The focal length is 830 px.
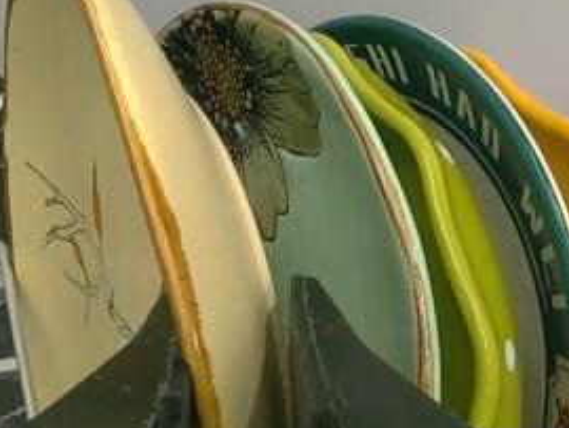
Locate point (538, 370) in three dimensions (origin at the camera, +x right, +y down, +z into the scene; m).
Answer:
(0.059, 0.036, 0.195)

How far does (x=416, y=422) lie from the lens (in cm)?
8.2

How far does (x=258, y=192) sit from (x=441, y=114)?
0.056 metres

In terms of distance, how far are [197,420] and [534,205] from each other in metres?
0.125

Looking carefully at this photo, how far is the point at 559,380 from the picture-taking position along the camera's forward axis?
190 mm

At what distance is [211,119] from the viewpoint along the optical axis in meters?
0.249

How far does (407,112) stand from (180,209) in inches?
3.99

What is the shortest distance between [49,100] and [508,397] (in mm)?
138

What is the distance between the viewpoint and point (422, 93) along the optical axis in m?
0.238

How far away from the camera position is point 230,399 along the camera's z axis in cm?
10.7

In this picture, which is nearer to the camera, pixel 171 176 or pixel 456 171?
pixel 171 176

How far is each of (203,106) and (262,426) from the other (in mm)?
152

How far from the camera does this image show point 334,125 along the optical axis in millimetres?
192

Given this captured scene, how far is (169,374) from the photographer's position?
97mm

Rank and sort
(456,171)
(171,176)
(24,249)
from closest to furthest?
(171,176), (456,171), (24,249)

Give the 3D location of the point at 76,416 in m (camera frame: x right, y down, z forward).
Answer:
(-0.021, 0.021, 0.084)

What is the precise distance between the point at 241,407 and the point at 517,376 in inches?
3.79

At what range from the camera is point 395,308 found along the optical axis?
0.171 m

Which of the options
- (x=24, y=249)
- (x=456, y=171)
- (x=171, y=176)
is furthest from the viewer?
(x=24, y=249)

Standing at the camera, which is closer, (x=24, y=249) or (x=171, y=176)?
(x=171, y=176)

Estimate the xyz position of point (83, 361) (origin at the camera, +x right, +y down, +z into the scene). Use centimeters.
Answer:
(-5.9, 4.3, 24.0)

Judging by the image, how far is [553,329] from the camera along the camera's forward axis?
193mm
